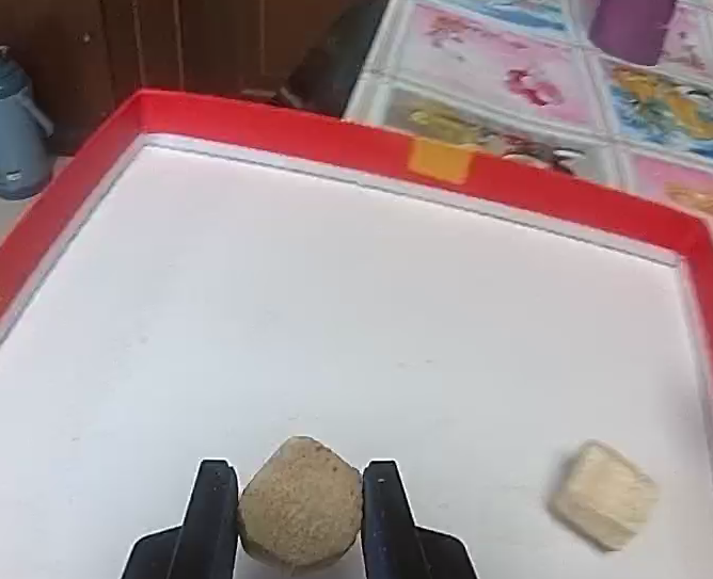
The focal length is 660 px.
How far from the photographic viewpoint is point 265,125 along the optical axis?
10.98 inches

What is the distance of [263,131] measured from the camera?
0.280 metres

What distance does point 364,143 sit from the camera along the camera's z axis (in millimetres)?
277

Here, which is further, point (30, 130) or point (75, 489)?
point (30, 130)

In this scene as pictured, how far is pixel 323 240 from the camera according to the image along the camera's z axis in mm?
257

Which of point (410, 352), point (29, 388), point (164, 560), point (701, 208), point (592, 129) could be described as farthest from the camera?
point (592, 129)

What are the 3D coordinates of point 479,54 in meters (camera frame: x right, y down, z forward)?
(0.087, -0.162, 0.430)

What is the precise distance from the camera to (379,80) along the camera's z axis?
14.52 inches

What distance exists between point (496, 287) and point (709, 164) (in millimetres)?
221

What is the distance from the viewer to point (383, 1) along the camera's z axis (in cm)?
47.5

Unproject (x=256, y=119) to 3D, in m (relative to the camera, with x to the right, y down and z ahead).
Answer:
(-0.043, -0.074, 0.278)

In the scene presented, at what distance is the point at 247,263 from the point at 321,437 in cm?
7.9

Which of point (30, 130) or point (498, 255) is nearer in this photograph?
point (498, 255)

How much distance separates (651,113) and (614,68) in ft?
0.222

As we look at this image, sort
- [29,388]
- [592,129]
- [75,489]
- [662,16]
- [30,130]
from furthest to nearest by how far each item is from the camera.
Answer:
[30,130]
[662,16]
[592,129]
[29,388]
[75,489]

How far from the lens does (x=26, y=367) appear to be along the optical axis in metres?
0.195

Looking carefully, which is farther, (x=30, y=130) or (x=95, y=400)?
(x=30, y=130)

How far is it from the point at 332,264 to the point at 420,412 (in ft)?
0.232

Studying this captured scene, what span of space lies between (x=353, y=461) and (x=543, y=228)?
0.486 feet

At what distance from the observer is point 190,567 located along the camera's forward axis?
8.3cm

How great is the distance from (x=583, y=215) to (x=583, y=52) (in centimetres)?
26.0

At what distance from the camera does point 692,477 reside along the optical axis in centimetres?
20.3

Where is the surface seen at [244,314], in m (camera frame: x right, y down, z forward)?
(-0.038, 0.008, 0.225)
